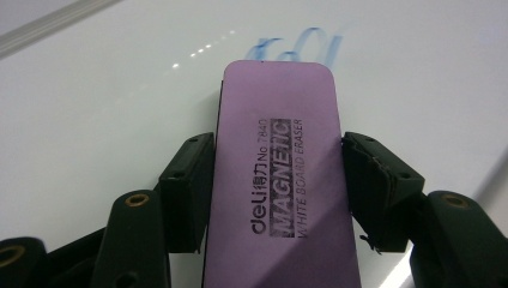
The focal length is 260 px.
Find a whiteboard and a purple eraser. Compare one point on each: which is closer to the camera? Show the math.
Whiteboard: at (110, 87), depth ≈ 14.5 cm
Purple eraser: at (280, 240), depth ≈ 7.6 cm
Compare the depths: 7.6 < 14.5
Answer: purple eraser
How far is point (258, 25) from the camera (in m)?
0.17
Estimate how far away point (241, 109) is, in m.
0.10
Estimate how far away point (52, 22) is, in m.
0.17
